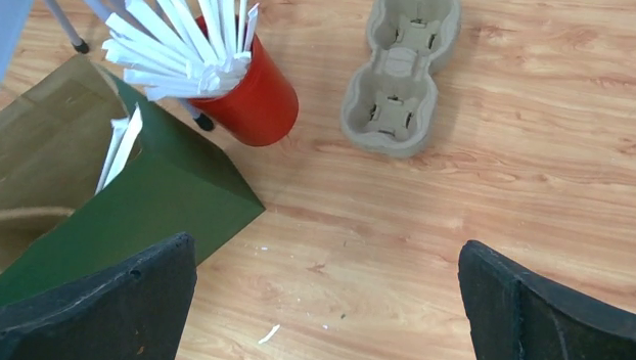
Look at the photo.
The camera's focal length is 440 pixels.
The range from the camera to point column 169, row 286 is 13 cm.
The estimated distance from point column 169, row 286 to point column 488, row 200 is 46 cm.
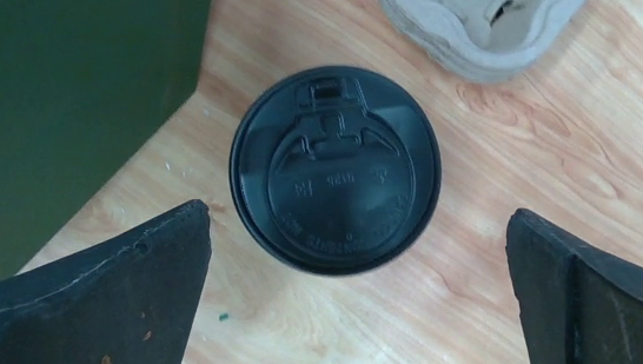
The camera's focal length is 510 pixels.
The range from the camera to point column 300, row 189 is 20 cm.
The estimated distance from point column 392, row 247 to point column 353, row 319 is 13 cm.
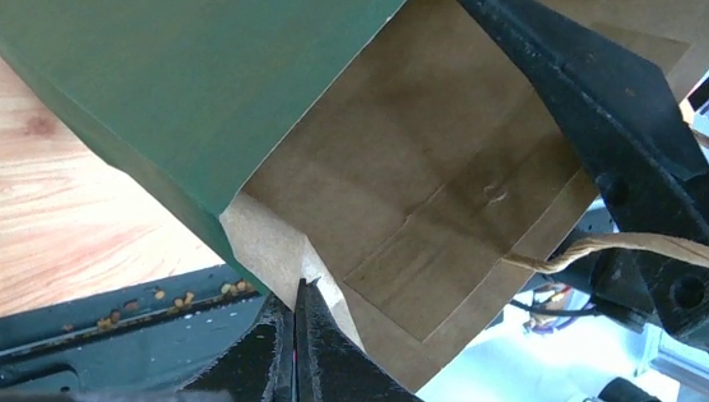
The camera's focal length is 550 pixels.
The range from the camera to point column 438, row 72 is 24 cm.
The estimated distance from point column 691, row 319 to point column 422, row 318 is 8 cm.
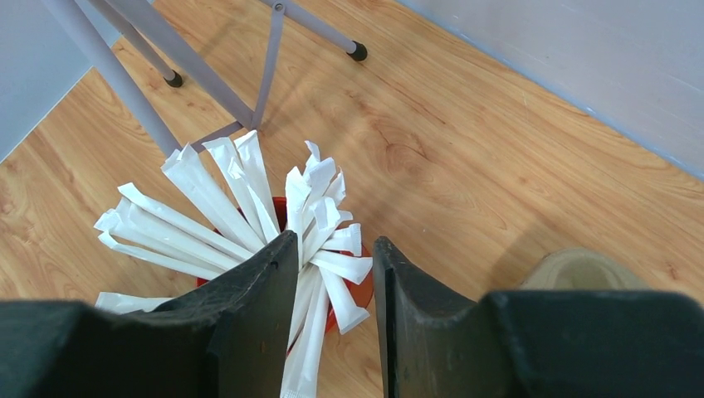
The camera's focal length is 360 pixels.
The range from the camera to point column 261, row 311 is 9 cm.
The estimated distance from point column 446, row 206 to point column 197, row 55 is 27 cm.
